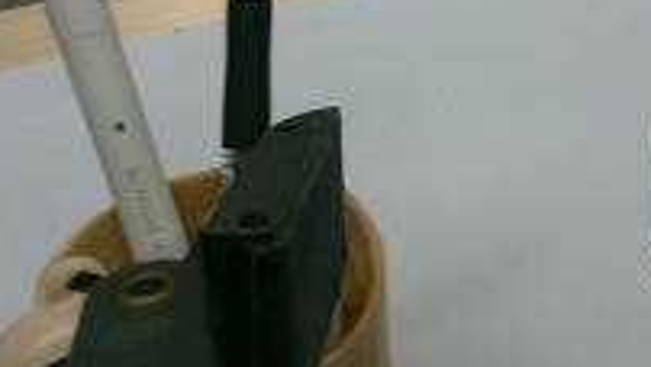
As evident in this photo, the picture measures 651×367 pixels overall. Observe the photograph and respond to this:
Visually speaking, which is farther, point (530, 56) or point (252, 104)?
point (530, 56)

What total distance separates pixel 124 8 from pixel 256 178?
37.6 centimetres

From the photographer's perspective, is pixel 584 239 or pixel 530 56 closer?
pixel 584 239

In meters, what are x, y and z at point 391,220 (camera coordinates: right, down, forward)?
(0.026, 0.014, 0.269)

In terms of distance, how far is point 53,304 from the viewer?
0.132 metres

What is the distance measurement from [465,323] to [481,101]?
115 millimetres

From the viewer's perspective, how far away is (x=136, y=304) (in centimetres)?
7.2

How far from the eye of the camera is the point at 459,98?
31.3 cm

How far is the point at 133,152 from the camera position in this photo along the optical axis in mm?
154

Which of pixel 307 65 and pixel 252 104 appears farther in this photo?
pixel 307 65

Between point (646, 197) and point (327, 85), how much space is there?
0.151 metres

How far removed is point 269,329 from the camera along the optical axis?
77mm

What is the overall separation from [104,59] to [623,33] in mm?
274

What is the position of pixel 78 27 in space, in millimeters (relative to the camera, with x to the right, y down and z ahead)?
(-46, -30, 141)

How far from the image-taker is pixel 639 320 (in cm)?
22.5

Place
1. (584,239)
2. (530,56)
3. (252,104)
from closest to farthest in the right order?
(252,104), (584,239), (530,56)

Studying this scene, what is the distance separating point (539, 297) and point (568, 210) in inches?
1.65

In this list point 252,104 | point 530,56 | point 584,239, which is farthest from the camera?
point 530,56

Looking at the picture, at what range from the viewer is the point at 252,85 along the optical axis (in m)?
0.171

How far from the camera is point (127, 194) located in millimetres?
157

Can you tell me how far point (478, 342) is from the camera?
0.752 ft

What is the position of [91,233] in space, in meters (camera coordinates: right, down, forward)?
(-0.053, 0.011, 0.175)
